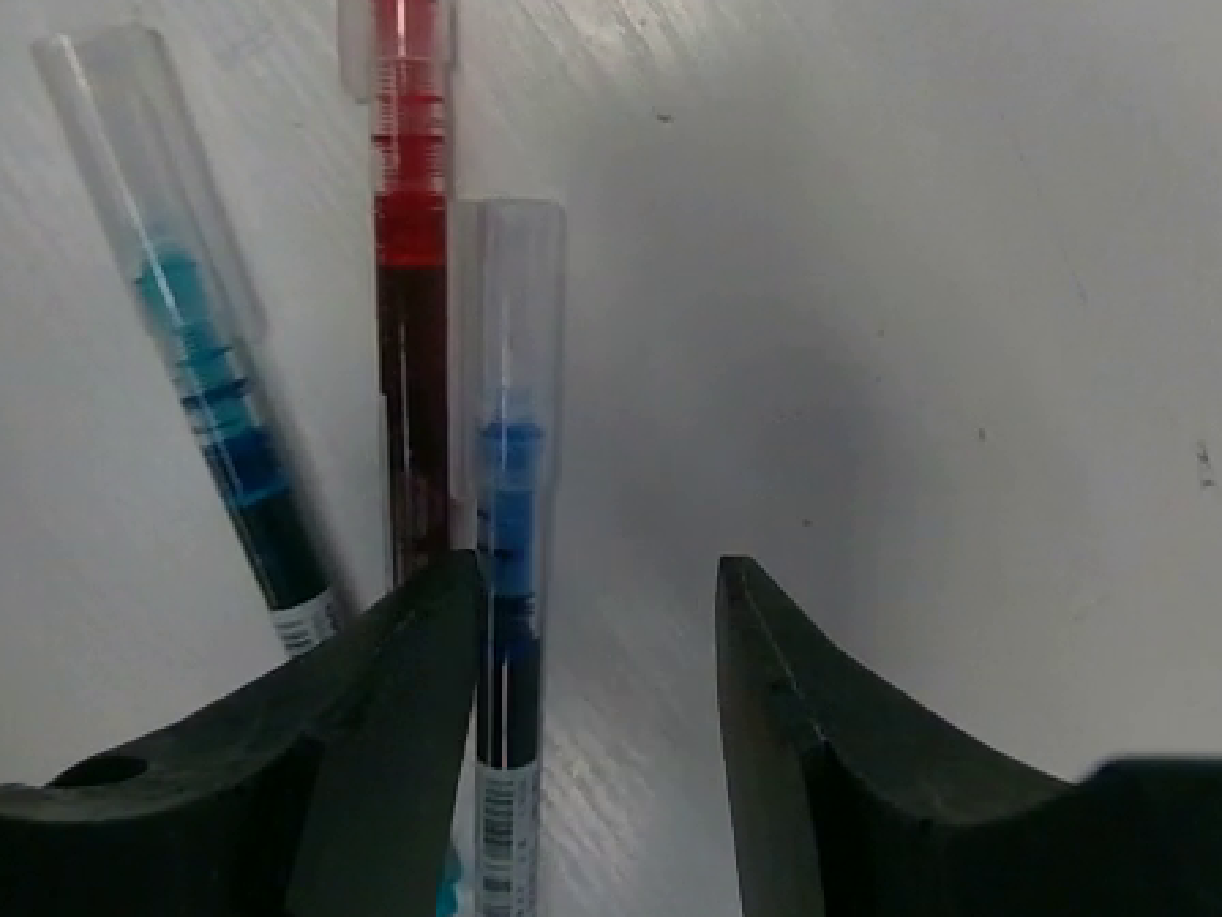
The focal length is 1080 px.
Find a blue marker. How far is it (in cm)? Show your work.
Location: (110, 80)
Endpoints: (161, 351), (255, 314)
Size in the image = √((255 − 161)² + (351 − 314)²) = 101 px
Real size ≈ 1.4 cm
Depth = focal length × real size ÷ size in the image = 1080 × 1.4 ÷ 101 = 15.0 cm
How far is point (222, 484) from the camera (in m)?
0.151
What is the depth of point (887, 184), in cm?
14.6
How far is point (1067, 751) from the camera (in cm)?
17.0
